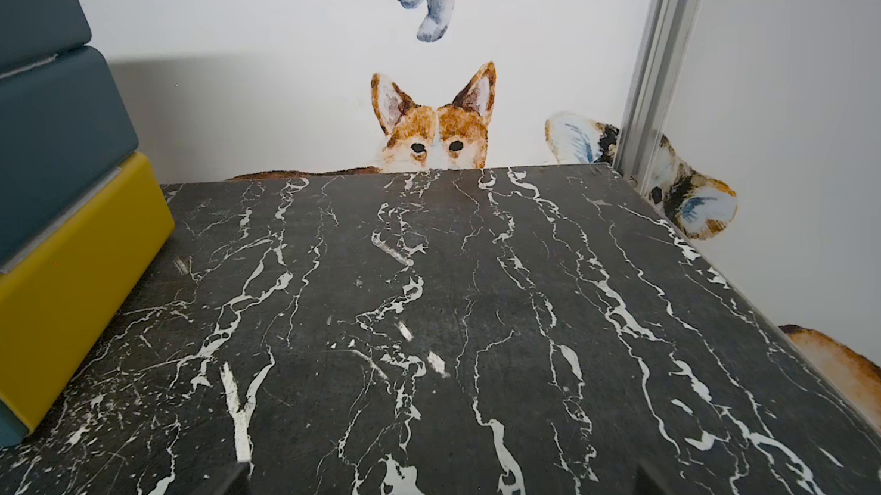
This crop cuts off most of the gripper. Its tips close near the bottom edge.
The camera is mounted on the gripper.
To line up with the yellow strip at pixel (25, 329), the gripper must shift left.
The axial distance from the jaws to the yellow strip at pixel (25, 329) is 11.2 centimetres.
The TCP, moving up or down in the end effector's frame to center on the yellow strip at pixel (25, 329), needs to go 4.3 centimetres down.
